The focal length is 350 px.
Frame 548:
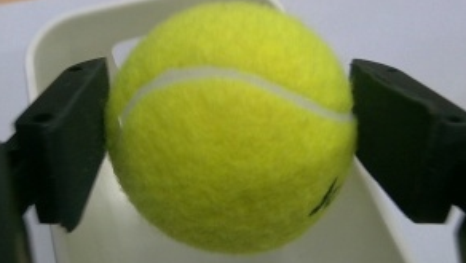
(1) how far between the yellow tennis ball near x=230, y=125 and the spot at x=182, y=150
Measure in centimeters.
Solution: 1.3
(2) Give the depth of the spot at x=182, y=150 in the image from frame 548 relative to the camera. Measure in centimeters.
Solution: 8.0
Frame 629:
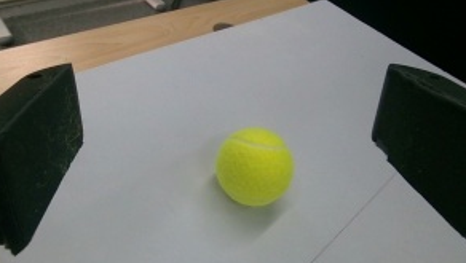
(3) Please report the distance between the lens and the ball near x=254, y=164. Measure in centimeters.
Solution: 27.4
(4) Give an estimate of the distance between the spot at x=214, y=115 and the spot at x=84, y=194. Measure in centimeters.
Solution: 16.1
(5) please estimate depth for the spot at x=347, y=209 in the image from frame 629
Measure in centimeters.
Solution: 34.3
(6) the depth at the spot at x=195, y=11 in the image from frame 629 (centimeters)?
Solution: 57.4
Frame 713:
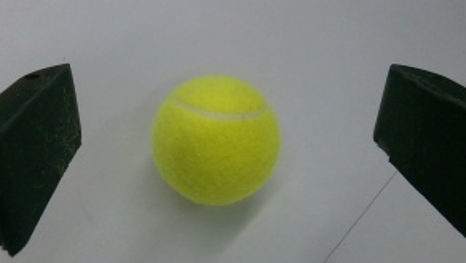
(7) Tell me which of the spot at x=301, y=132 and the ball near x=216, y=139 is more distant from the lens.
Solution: spot at x=301, y=132
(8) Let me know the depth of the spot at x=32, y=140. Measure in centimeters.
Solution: 7.2
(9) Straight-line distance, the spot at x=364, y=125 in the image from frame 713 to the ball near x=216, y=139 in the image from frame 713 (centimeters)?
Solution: 14.0
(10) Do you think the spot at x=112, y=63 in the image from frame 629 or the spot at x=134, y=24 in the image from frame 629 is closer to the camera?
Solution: spot at x=112, y=63 in the image from frame 629
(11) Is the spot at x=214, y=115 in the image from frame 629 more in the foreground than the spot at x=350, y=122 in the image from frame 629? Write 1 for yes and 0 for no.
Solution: 1
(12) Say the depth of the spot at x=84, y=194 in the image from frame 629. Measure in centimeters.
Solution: 27.9
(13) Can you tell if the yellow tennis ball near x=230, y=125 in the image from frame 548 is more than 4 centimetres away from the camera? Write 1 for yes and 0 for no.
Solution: 1
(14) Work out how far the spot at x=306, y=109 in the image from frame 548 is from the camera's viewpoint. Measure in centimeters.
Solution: 8.3
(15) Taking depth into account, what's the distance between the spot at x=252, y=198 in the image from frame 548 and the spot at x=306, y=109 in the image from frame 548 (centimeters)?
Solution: 2.5
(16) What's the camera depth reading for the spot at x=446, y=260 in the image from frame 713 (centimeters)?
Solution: 21.5
